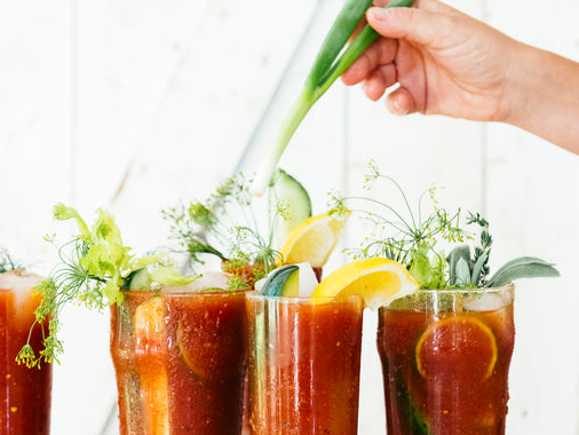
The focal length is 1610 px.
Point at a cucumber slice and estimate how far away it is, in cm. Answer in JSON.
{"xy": [287, 205], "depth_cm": 96.2}
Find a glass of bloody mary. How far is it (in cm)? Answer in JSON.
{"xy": [303, 424], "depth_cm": 87.1}
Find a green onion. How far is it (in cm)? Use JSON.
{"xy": [359, 6], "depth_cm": 100.4}
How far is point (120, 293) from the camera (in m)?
0.910
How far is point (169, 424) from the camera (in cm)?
90.6
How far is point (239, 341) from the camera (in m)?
0.921
